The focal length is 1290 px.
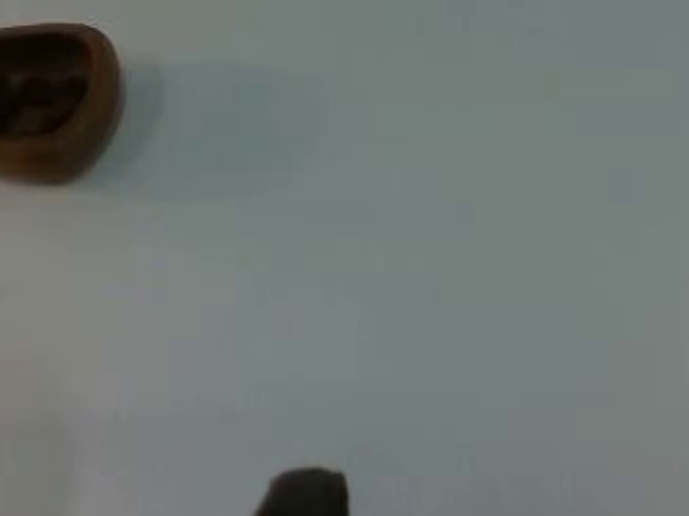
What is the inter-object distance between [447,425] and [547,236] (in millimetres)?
91

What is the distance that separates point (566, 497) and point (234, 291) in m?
0.144

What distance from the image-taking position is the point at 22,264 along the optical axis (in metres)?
0.497

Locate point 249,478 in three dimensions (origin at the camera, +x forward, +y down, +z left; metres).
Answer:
(0.434, 0.073, 0.031)

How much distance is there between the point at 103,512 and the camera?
16.98 inches

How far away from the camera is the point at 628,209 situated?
1.620 feet

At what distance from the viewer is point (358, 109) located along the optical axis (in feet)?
1.759

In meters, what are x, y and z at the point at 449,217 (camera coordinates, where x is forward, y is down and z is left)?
(0.497, -0.016, -0.041)

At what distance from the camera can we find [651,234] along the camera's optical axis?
486 mm

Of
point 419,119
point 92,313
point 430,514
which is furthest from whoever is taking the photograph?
point 419,119

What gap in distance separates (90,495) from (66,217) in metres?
0.122

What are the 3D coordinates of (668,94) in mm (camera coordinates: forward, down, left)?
(530, -68, -134)

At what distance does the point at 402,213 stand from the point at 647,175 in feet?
0.321

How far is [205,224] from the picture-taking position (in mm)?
503

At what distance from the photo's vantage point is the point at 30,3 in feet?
1.933

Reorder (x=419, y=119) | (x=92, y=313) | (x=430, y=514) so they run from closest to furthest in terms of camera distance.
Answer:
(x=430, y=514)
(x=92, y=313)
(x=419, y=119)

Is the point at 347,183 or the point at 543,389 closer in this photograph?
the point at 543,389

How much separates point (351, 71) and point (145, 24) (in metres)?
0.097

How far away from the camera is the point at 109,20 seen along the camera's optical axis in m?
0.579

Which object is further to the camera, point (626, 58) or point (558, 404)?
point (626, 58)

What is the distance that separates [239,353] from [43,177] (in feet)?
0.383

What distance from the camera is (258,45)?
564 millimetres

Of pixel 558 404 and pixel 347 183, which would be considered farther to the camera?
pixel 347 183
